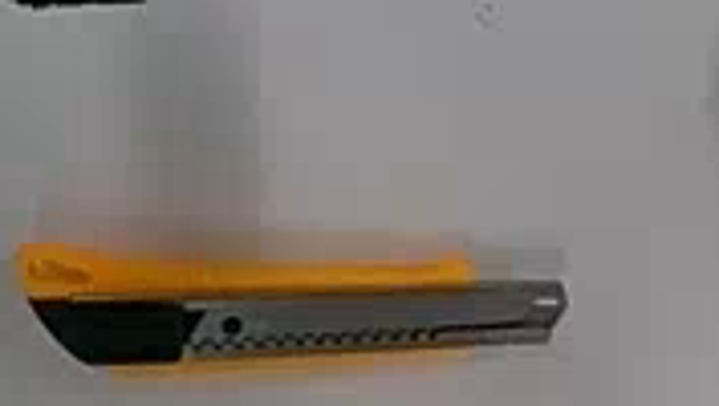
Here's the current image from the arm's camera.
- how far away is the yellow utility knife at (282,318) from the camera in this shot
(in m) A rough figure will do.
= 0.25
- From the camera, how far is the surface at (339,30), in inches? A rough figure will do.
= 10
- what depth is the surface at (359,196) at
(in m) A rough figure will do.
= 0.26
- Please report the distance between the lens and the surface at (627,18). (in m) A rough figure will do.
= 0.27
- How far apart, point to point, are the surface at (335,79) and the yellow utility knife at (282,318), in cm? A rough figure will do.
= 7
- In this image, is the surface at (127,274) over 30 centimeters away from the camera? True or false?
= false
